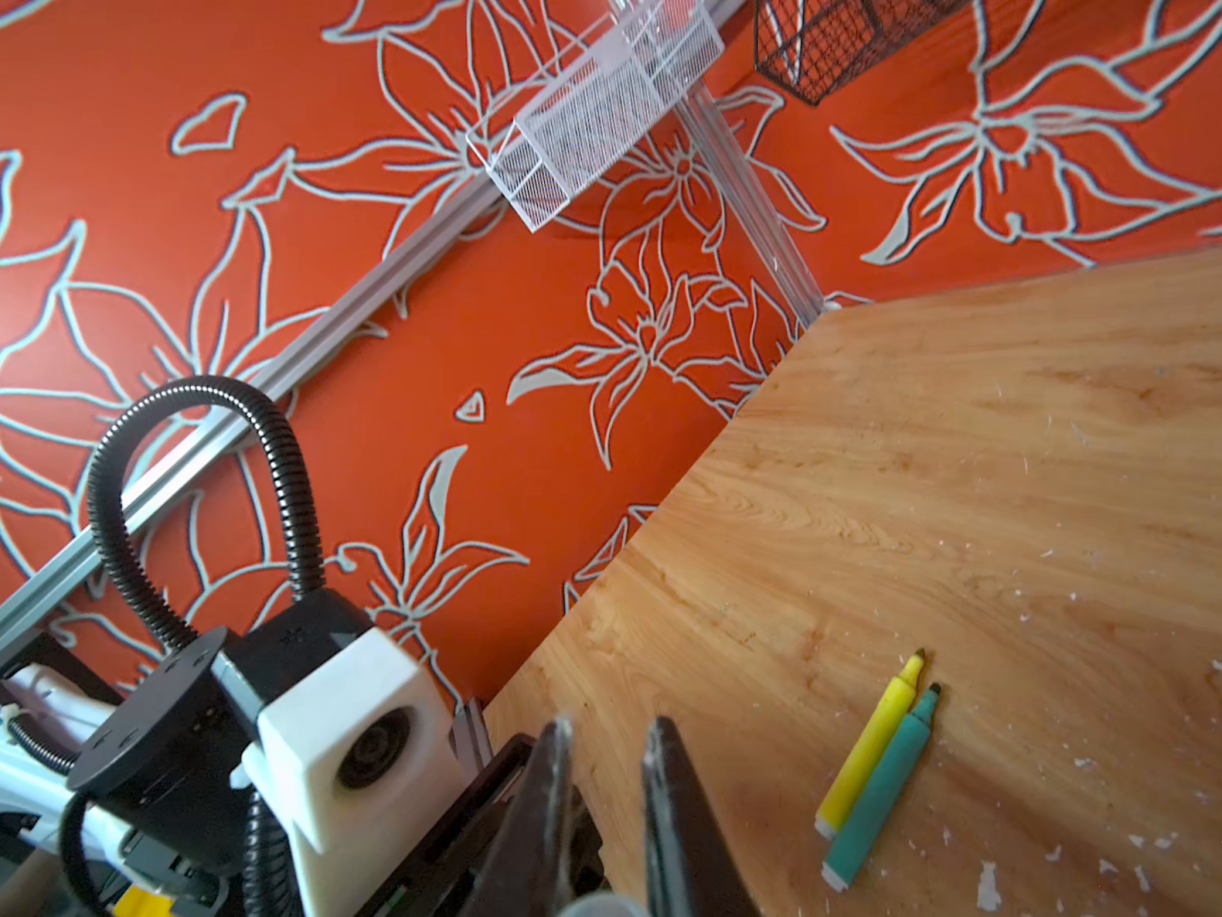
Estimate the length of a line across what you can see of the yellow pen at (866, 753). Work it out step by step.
True size ≈ 12.2 cm
Opposite edges: (821, 834), (924, 652)
Size in the image = √((924 - 821)² + (834 - 652)²) = 209 px
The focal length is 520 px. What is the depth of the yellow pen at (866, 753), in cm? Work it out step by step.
Depth = focal length × true size / size in the image = 520 × 12.2 / 209 = 30.4 cm
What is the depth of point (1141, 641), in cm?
27.3
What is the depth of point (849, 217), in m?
0.673
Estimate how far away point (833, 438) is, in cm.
56.1
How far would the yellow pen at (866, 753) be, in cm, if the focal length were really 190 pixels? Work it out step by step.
Depth = focal length × true size / size in the image = 190 × 12.2 / 209 = 11.1 cm
